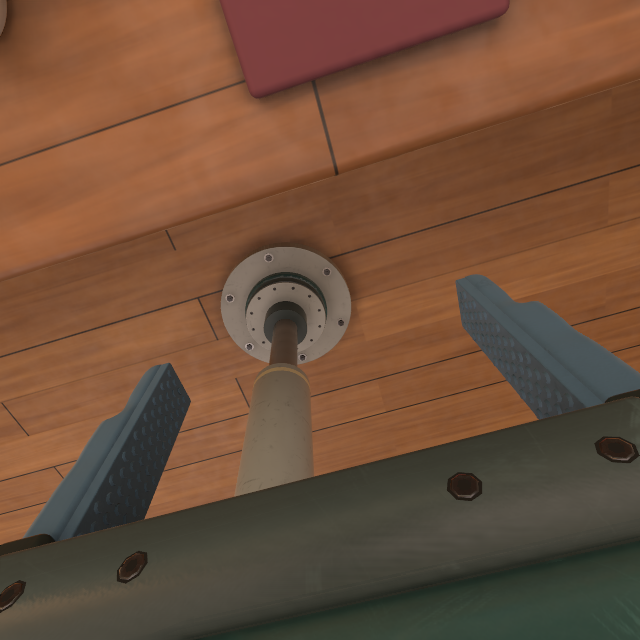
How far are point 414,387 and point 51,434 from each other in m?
1.259

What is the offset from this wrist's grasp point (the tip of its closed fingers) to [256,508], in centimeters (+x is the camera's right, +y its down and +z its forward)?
(-0.8, 2.0, -9.0)

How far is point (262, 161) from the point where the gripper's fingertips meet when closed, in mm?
239

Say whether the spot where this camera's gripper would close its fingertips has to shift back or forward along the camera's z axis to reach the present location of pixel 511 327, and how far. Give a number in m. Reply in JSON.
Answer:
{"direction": "back", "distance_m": 0.045}

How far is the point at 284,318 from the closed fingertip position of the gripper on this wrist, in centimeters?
88.7

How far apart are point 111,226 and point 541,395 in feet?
1.203

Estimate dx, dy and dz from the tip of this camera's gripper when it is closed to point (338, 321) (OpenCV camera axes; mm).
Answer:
(57, -5, 1025)

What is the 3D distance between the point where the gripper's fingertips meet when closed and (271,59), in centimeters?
24.6

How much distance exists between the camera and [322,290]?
1.137 metres

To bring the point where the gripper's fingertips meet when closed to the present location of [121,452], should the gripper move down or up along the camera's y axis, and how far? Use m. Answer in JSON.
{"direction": "down", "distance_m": 0.028}

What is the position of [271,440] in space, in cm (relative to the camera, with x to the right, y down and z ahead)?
(-7.3, 18.0, 59.4)

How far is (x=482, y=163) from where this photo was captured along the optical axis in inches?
41.40

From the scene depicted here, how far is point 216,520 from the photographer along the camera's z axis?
0.205 feet

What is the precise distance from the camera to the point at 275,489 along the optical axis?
6.5cm

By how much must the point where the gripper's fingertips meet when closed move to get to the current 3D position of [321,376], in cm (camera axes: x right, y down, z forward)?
(0.7, 17.9, 116.7)

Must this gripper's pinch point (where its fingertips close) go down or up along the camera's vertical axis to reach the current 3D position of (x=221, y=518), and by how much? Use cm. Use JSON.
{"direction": "down", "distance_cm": 2.2}

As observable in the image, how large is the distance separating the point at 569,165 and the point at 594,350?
4.015ft

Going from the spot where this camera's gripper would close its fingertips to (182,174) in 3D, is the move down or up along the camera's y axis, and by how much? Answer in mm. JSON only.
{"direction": "up", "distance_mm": 133}

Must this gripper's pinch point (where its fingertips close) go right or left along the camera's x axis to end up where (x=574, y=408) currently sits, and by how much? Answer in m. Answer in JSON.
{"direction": "right", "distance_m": 0.054}

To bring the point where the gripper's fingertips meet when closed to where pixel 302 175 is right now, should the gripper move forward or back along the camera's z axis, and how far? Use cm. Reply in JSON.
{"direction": "forward", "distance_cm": 19.2}
